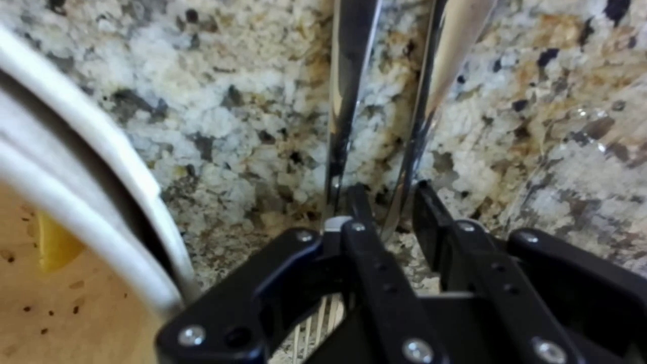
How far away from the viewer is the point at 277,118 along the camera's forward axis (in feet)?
0.499

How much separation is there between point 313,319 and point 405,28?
0.154m

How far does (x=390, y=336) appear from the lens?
0.071m

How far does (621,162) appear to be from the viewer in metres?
0.164

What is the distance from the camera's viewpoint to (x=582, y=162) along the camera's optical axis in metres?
0.164

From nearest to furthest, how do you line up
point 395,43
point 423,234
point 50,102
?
point 50,102 < point 395,43 < point 423,234

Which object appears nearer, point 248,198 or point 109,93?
point 109,93

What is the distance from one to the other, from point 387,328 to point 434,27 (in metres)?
0.108

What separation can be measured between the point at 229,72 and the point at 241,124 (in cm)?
2.1

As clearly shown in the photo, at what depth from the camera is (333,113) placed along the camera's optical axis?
0.150 m

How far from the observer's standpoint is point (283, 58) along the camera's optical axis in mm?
140

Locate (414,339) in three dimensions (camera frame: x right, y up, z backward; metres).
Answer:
(0.017, -0.030, -0.070)

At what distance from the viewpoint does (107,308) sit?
0.167 m

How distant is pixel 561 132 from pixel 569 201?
38 mm

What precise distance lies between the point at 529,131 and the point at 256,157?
117mm

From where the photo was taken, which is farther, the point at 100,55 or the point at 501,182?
the point at 501,182

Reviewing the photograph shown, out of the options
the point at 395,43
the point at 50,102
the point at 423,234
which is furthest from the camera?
the point at 423,234

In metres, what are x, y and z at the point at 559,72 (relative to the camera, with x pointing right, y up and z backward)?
(0.091, 0.043, -0.144)

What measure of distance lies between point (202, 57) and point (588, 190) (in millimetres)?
178

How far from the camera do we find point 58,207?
2.68 inches

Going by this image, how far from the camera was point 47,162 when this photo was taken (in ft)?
0.223

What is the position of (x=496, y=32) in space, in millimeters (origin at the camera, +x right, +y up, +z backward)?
(63, 55, -136)

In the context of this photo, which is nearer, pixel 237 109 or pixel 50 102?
pixel 50 102
